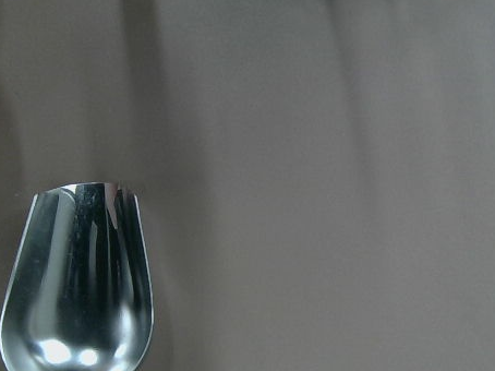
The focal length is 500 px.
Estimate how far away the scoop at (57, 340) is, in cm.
31.8
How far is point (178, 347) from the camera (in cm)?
36.4
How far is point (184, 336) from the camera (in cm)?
36.4
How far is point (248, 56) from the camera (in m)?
0.37
